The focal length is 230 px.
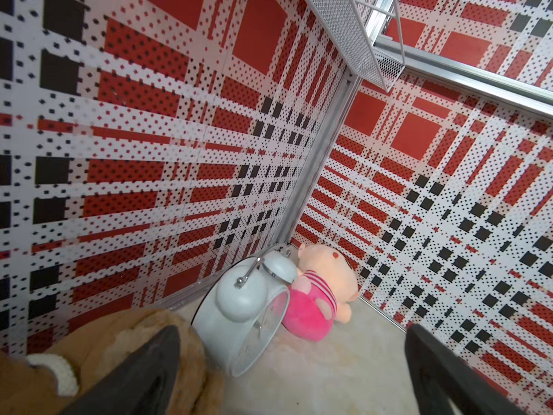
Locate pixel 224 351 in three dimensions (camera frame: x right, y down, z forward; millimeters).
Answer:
(-48, 127, 223)

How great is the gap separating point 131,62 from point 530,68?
1.855 feet

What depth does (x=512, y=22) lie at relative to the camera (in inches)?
14.06

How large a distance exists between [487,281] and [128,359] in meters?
0.593

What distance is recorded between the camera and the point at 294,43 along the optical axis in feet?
1.060

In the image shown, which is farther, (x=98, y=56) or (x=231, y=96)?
(x=231, y=96)

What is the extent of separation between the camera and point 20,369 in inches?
5.44

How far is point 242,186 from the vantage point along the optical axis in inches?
15.80

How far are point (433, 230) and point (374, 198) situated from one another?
0.433 ft

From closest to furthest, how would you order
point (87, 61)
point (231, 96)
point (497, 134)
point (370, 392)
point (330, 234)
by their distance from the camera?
point (87, 61) → point (231, 96) → point (370, 392) → point (497, 134) → point (330, 234)

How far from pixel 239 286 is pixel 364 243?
41.5cm

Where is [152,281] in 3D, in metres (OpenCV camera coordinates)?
(-0.174, 0.098, 0.344)

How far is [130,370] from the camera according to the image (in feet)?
0.240

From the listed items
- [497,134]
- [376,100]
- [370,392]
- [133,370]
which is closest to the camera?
[133,370]

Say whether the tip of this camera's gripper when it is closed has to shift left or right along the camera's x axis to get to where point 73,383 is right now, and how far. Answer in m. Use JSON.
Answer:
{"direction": "left", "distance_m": 0.123}

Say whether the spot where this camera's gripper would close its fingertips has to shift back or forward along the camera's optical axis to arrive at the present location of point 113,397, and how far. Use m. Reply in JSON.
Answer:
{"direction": "back", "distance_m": 0.030}

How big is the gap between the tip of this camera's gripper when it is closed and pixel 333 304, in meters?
0.286

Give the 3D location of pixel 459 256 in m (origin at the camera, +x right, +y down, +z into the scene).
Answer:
(0.373, 0.094, 0.452)

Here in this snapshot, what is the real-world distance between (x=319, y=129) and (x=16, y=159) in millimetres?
464

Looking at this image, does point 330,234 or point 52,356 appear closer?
point 52,356

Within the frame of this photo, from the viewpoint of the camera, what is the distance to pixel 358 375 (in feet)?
1.120

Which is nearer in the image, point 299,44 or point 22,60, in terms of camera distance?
point 22,60

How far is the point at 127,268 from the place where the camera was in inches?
11.61

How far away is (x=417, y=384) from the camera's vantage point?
84mm

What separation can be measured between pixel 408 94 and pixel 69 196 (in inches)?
21.36

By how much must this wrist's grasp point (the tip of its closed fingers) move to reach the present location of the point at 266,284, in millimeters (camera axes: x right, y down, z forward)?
(-15, 21, 134)

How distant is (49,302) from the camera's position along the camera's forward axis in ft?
0.794
